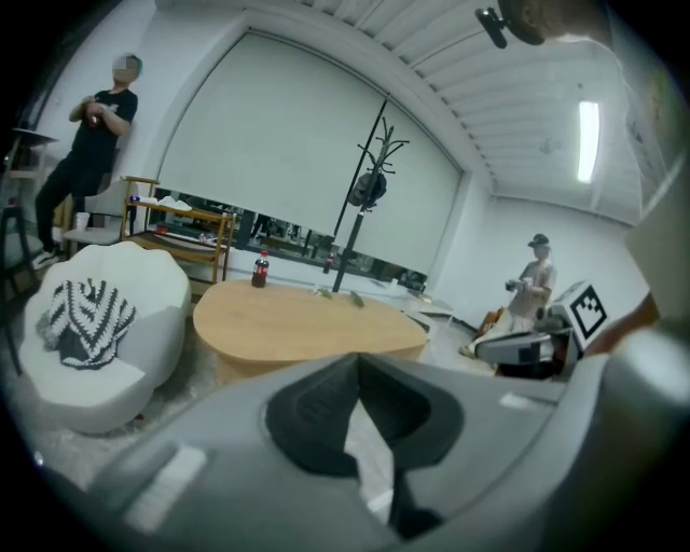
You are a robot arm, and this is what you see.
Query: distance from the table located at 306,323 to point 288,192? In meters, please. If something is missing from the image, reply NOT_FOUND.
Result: 1.24 m
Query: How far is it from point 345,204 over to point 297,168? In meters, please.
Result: 0.57 m
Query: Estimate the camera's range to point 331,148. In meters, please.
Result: 1.33 m
